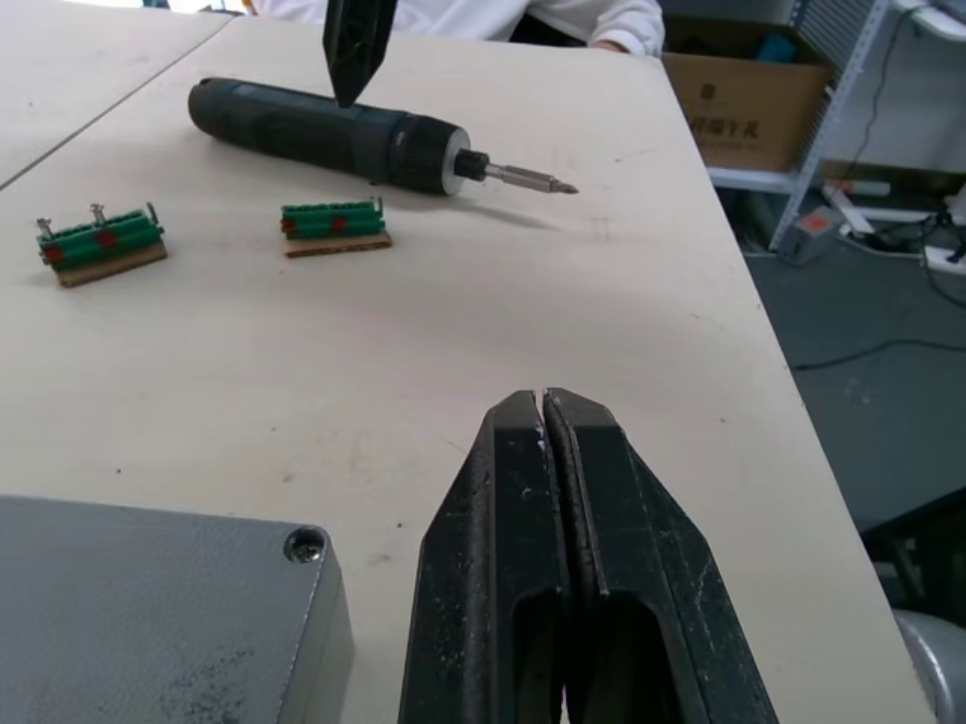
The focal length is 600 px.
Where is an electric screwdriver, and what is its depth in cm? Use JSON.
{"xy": [403, 150], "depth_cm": 31.2}
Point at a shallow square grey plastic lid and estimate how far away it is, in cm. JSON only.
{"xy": [145, 617], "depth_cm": 10.4}
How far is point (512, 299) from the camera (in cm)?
26.9
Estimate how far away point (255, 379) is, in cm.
22.0
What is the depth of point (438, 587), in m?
0.060
